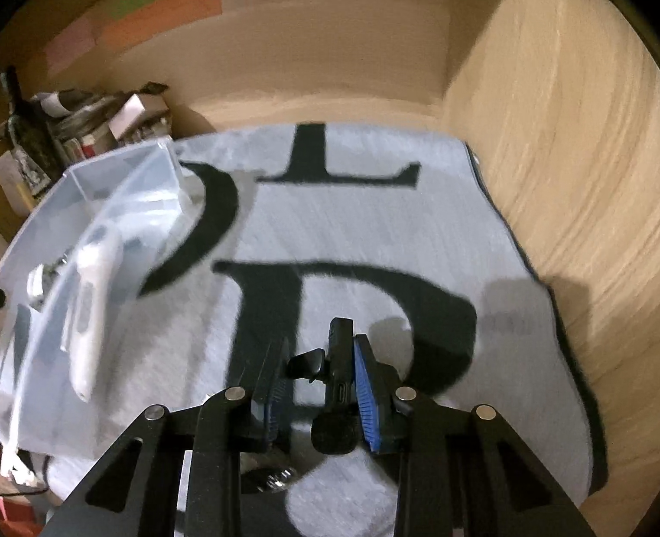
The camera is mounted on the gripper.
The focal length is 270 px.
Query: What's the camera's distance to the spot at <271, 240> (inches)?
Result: 8.2 in.
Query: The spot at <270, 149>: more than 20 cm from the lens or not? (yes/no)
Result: Yes.
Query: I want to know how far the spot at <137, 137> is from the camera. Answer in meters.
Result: 0.278 m.
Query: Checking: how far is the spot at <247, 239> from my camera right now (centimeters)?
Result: 20.9 cm.
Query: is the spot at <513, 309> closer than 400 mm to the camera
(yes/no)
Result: Yes.
